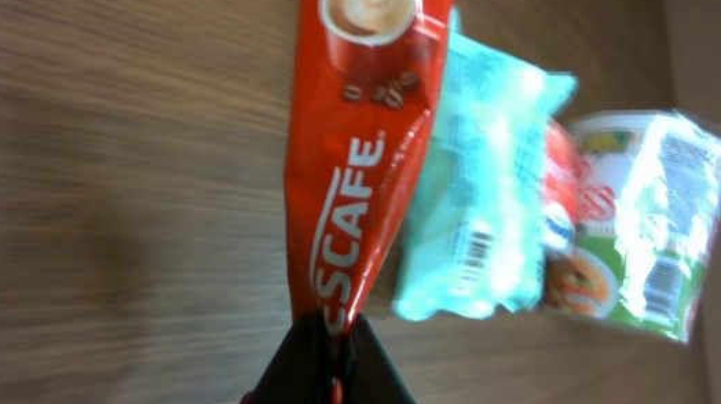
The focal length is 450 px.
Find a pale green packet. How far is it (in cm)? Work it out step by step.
Pixel: (472, 270)
Opposite edges: (464, 315), (506, 55)
Span in pixels = √((506 - 464)² + (315 - 55)²) = 263 px
Actual span ≈ 10.8 cm
Distance from the camera = focal length × actual span / span in pixels = 450 × 10.8 / 263 = 18.5 cm
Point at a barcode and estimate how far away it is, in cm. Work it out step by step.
Pixel: (662, 287)
Opposite edges: (656, 322), (668, 259)
Span in pixels = √((668 - 656)² + (322 - 259)²) = 64 px
Actual span ≈ 3.3 cm
Distance from the camera = focal length × actual span / span in pixels = 450 × 3.3 / 64 = 23.2 cm
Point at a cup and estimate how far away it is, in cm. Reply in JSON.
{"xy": [381, 33], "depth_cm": 7.2}
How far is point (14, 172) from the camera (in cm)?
10.3
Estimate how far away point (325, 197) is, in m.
0.076
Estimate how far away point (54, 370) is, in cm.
10.4
